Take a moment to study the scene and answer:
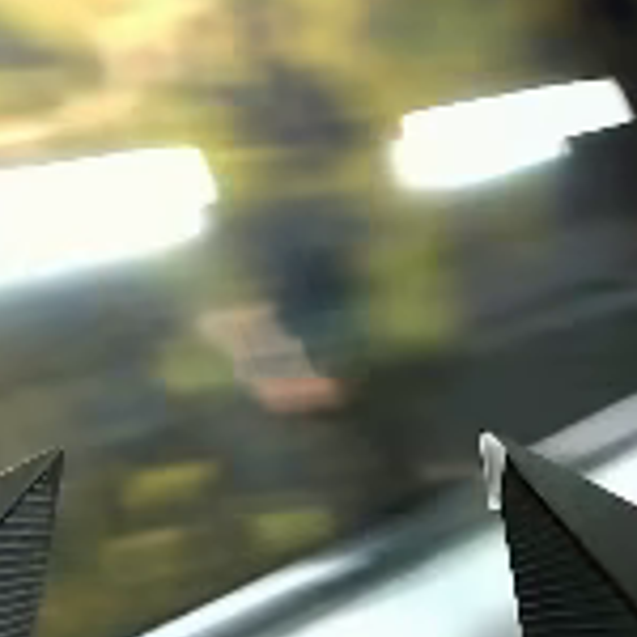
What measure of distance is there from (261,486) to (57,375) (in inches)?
4.09

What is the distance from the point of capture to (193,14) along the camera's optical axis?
482mm

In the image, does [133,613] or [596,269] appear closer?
[133,613]

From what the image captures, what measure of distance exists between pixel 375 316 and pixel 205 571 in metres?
0.149

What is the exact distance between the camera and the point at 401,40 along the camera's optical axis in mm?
548

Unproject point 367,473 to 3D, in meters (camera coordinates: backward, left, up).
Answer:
(-0.482, -0.023, -0.073)

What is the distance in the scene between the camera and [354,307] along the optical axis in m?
0.496

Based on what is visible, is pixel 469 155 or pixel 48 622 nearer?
pixel 48 622

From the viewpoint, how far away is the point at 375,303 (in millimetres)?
502

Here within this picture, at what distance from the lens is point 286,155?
0.493m

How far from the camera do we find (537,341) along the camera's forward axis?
55.1cm

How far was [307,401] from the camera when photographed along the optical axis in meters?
0.473

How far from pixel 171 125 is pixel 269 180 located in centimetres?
5.4

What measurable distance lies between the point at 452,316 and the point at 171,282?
154mm

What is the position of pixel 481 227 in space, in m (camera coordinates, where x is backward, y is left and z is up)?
(-0.548, -0.087, 0.049)

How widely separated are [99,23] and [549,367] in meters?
0.289

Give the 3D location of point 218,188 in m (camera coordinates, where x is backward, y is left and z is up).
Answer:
(-0.470, 0.046, 0.060)

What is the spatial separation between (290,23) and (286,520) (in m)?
0.245

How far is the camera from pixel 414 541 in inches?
19.46

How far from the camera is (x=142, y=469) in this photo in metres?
0.427
